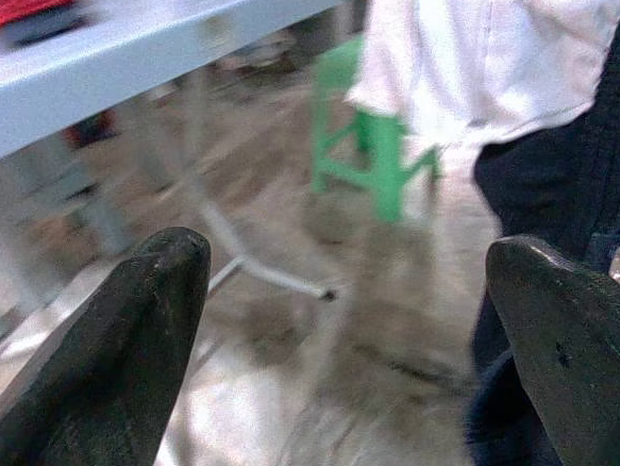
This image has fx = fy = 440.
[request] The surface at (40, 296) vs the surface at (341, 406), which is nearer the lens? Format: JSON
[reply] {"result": "surface at (341, 406)"}
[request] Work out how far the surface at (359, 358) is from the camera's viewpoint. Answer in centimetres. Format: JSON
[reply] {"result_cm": 90.2}
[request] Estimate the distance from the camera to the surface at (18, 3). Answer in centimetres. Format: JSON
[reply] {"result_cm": 36.2}
